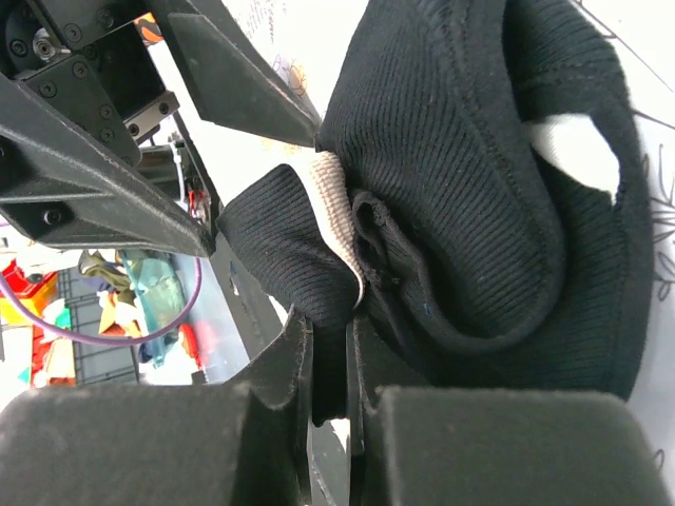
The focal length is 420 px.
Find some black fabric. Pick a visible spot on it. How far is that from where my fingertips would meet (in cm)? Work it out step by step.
Where the fingertips would meet: at (334, 311), depth ≈ 14.9 cm
Black fabric: at (507, 269), depth ≈ 8.9 cm
Forward = object depth − fingertip depth = 8.9 − 14.9 = -6.0 cm
Right of the fingertips ≈ 3.8 cm
Down from the fingertips ≈ -1.7 cm
Total distance = √(forward² + right² + down²) = √((-6.0)² + 3.8² + (-1.7)²) = 7.3 cm
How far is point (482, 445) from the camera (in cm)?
3.1
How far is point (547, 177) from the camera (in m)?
0.09
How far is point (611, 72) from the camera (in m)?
0.07
